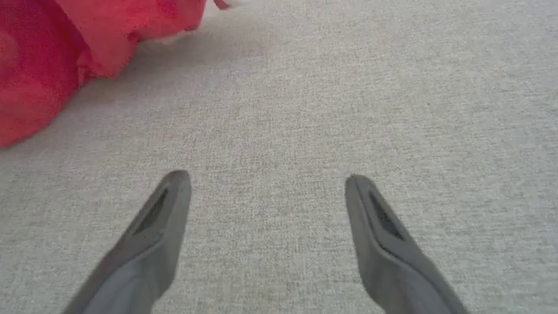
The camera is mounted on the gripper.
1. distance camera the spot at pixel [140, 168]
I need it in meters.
0.195
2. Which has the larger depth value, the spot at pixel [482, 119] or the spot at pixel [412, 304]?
spot at pixel [482, 119]
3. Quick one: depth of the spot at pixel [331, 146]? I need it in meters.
0.190
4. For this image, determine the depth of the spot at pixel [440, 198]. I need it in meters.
0.163
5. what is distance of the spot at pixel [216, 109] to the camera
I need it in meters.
0.221
